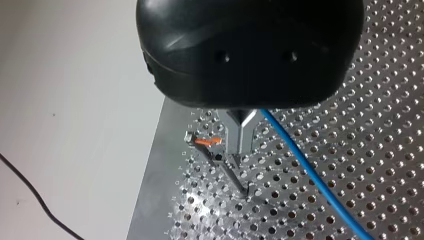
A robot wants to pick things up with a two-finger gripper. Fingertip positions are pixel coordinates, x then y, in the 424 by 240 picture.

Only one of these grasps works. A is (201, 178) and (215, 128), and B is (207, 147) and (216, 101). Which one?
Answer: A

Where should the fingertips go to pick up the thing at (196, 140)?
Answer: [[205, 171], [211, 135]]

